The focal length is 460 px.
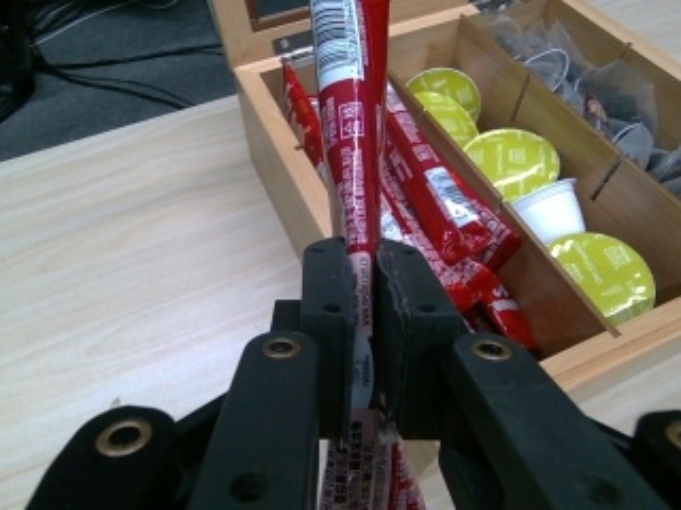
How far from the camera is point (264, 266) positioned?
27.7 centimetres

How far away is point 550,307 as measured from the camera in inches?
7.83

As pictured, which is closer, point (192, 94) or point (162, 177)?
point (162, 177)

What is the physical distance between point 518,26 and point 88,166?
1.028 feet

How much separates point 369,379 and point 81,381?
0.207 m

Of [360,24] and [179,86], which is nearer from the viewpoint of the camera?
[360,24]

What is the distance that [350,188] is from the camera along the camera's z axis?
0.338 ft

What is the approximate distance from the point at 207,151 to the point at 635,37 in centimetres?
28.1

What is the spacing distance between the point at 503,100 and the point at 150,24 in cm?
170.4

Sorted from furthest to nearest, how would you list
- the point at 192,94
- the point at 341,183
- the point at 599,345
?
the point at 192,94, the point at 599,345, the point at 341,183

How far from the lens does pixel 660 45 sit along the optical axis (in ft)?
1.308

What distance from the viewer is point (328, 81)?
0.110m

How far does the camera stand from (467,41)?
297 mm

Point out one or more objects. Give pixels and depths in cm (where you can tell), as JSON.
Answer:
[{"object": "tea box", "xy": [279, 181]}, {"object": "red stick packet", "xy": [352, 128], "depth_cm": 10.6}]

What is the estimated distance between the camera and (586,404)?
23.1 cm

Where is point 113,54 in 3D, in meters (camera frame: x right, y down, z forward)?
(-0.762, -0.676, 1.509)

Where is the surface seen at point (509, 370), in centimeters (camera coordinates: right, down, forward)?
(2.5, 1.7, 6.8)

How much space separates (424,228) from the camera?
0.702 ft
